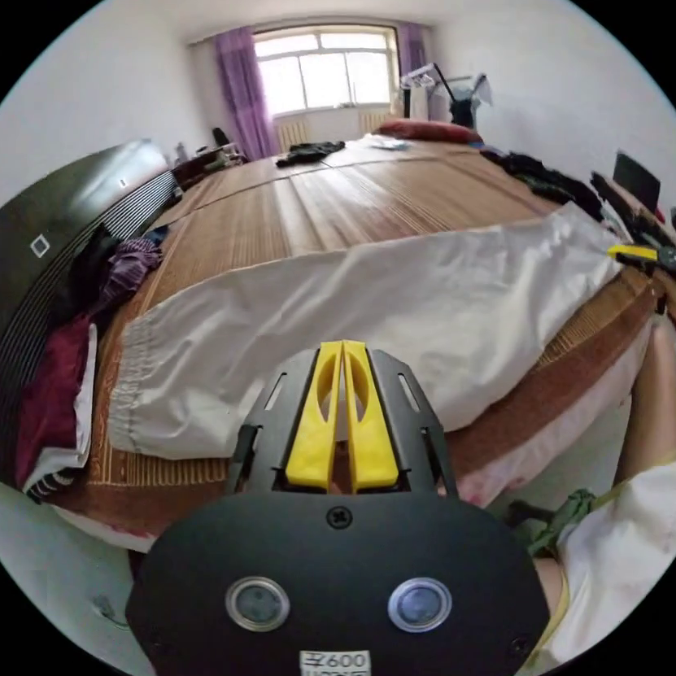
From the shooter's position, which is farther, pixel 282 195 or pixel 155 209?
pixel 155 209

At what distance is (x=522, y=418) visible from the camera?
0.247m

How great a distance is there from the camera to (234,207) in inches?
35.23

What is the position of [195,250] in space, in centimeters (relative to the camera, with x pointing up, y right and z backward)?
(31.3, -50.3, -69.1)

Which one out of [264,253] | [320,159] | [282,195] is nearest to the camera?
[264,253]

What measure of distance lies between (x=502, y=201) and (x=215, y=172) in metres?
2.771

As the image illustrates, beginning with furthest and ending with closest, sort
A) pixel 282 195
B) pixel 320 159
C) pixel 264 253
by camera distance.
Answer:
pixel 320 159 → pixel 282 195 → pixel 264 253

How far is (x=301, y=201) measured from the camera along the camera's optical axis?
0.787m

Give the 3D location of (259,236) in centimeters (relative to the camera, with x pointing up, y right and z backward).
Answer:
(31.9, -24.4, -65.8)

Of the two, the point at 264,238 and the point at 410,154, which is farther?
the point at 410,154

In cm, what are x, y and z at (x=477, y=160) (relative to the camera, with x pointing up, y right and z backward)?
(107.9, 83.9, -99.3)

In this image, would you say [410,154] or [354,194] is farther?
[410,154]

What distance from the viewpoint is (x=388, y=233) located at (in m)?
0.565

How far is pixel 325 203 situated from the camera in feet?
2.419

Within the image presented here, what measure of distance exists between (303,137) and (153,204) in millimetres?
4228

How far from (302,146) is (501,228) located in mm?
1943

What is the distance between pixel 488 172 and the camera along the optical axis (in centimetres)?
85.4

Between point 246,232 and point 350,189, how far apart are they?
43.1 cm

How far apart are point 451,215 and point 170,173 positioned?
2.932 m

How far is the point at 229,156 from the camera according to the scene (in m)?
2.316

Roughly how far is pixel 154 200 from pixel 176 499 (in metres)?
2.427

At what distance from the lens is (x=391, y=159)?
1076 millimetres

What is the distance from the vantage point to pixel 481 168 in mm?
892
